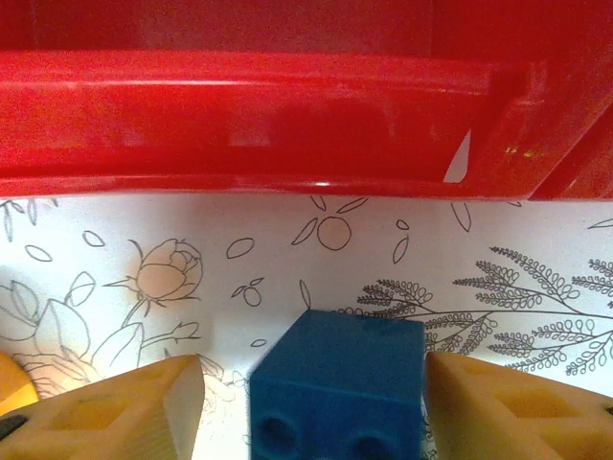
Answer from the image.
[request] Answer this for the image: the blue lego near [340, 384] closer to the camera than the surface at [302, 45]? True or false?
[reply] True.
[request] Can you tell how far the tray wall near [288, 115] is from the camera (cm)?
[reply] 5.7 cm.
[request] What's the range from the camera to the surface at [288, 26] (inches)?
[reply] 3.6 in.
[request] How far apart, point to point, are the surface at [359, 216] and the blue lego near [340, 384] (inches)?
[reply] 1.8 in.
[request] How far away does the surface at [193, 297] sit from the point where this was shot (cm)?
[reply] 10.3 cm.
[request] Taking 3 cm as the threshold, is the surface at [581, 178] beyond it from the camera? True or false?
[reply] True.
